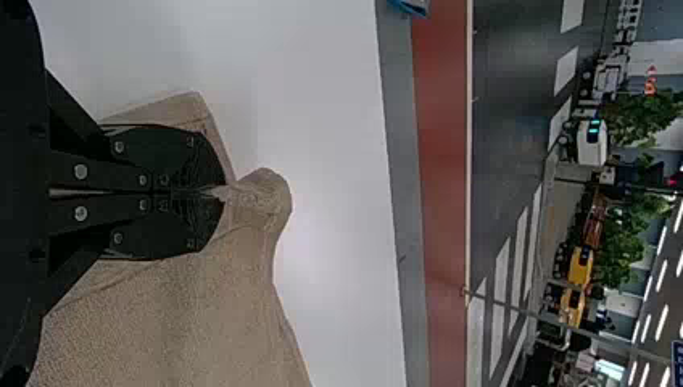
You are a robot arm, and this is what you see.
<question>Point 297,268 — depth in metres? Tell me briefly.</question>
<answer>Approximately 0.35 meters.</answer>
<question>Is point 479,150 more than 4.1 meters from where the picture was taken? Yes or no?</question>
<answer>No.</answer>
<question>Depth reading at point 408,197 in metres? Answer in a sentence.</question>
<answer>It's roughly 2.26 meters from the lens.</answer>
